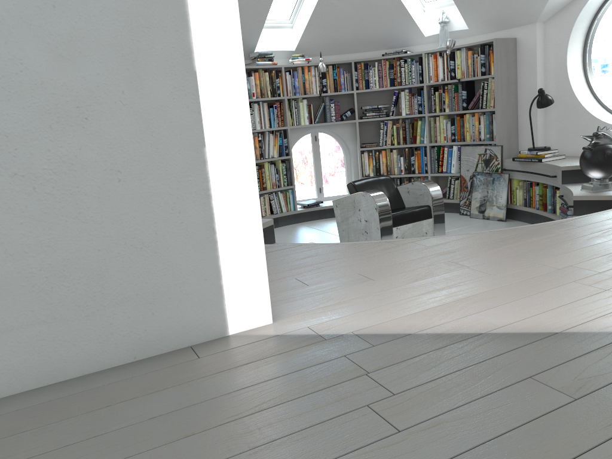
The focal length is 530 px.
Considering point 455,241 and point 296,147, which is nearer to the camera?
point 455,241

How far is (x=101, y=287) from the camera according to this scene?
1.58 meters

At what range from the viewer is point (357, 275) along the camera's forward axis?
231 cm

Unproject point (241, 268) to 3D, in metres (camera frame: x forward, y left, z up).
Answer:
(1.77, 0.22, -0.18)

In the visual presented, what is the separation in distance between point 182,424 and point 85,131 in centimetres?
84

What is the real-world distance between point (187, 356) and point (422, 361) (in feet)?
2.35

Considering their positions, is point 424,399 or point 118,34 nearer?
point 424,399

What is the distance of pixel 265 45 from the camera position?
678 cm

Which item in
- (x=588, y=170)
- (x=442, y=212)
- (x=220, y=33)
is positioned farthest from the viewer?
(x=442, y=212)

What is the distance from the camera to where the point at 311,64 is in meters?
6.83

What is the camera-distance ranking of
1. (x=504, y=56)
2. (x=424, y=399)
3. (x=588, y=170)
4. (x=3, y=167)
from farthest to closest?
(x=504, y=56) → (x=588, y=170) → (x=3, y=167) → (x=424, y=399)

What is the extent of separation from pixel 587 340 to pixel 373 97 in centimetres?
605

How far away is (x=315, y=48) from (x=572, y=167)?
11.7ft

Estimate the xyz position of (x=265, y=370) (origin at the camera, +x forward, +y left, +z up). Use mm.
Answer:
(1507, 115, -447)

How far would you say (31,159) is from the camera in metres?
1.46

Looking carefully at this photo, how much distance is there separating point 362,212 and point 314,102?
109 inches

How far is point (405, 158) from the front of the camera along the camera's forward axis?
703cm

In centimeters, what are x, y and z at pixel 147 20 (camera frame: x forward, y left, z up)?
(155, 46, 56)

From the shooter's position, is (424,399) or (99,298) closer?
(424,399)

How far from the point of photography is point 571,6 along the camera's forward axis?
18.3 feet

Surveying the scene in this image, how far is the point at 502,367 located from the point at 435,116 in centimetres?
598

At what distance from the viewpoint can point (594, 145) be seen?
4521mm

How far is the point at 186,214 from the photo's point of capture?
1.67 metres
